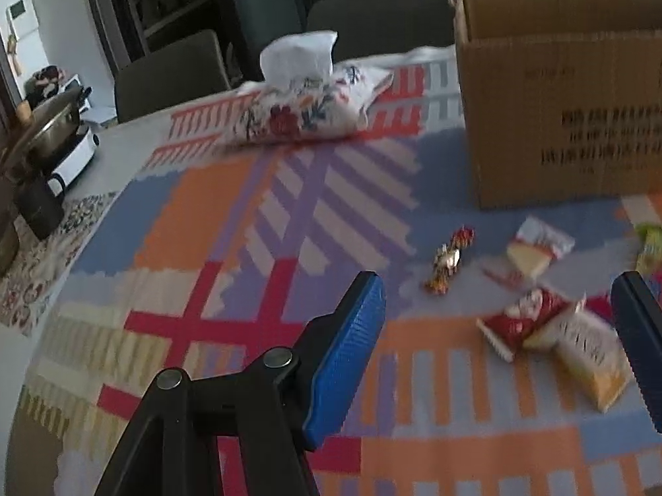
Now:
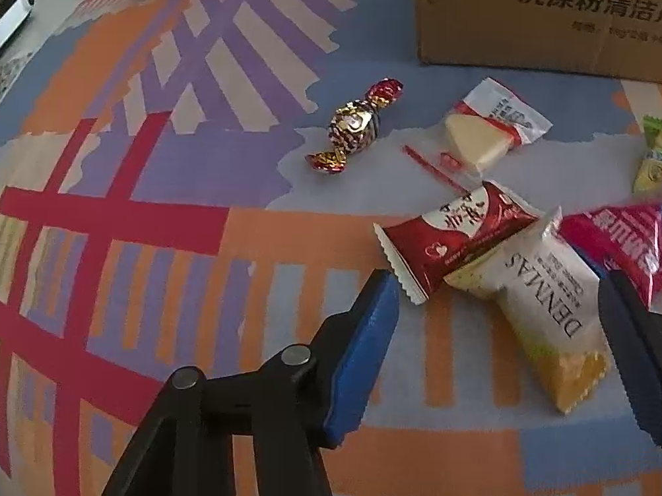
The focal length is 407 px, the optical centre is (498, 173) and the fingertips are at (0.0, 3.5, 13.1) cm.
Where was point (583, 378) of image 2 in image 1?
[612, 389]
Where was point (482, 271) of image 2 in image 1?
[543, 336]
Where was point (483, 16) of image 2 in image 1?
[520, 176]
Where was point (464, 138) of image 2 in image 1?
[520, 260]
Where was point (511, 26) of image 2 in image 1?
[539, 180]
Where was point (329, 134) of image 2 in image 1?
[433, 269]
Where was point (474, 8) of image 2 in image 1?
[513, 172]
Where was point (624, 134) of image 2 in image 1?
[624, 237]
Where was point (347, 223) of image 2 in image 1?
[456, 322]
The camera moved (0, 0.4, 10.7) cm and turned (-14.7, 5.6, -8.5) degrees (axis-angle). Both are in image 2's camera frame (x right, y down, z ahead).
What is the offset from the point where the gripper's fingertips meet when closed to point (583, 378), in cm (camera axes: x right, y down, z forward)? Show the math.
In image 1: (612, 389)
Lens distortion: too large to triangulate
Estimated depth: about 12.4 cm
Right of the camera: about 2.9 cm
Down from the camera: about 7.0 cm
From the fingertips = (right, down, depth) - fingertips = (2.9, 7.0, 12.4) - (0.0, 3.5, 13.1) = (2.9, 3.5, -0.7) cm
Between the fingers? no
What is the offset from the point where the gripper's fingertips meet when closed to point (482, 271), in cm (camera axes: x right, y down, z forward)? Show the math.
In image 1: (543, 336)
Lens distortion: too large to triangulate
Estimated depth: about 13.2 cm
Right of the camera = (x - centre x) * depth / focal length = (482 - 498) * 13.2 / 407 = -0.5 cm
Down from the camera = (y - centre y) * depth / focal length = (271 - 173) * 13.2 / 407 = 3.2 cm
From the fingertips = (right, down, depth) - fingertips = (-0.5, 3.2, 13.2) - (0.0, 3.5, 13.1) = (-0.5, -0.3, 0.1) cm
Between the fingers? yes
